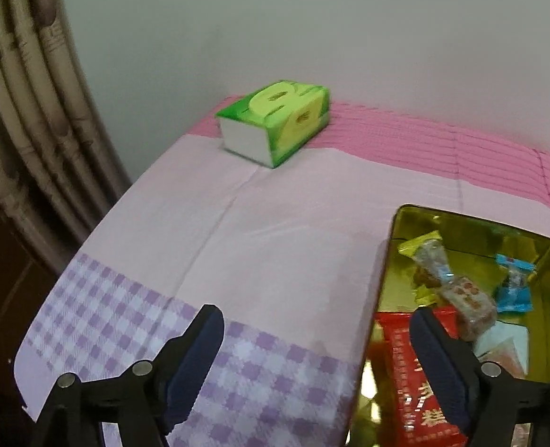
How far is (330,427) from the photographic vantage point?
16.5cm

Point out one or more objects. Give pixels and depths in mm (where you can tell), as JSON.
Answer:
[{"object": "red packet", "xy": [414, 402], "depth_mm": 140}, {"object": "curtain", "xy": [16, 109]}, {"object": "green tissue box", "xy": [274, 123], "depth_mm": 330}, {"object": "blue candy", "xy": [514, 284], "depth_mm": 185}]

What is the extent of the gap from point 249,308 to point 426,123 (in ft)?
1.27

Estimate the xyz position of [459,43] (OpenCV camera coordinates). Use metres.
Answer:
(0.257, -0.268, 0.300)

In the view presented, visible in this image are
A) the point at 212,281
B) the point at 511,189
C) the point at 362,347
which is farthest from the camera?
the point at 511,189

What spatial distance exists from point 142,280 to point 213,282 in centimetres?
8.1

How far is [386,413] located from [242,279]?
0.545 ft

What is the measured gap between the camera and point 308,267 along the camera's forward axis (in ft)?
0.85

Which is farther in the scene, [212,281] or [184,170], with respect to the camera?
[184,170]

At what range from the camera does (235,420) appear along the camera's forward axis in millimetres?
174

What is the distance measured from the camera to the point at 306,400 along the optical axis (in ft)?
0.59

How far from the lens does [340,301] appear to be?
0.23 m

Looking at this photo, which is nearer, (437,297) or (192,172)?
(437,297)

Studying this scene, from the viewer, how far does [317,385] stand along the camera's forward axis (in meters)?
0.19

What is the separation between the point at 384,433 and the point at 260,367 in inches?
4.09

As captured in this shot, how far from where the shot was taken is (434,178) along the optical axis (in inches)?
12.59

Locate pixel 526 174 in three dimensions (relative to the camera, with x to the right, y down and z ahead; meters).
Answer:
(0.361, -0.077, 0.303)

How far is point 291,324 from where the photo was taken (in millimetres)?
224
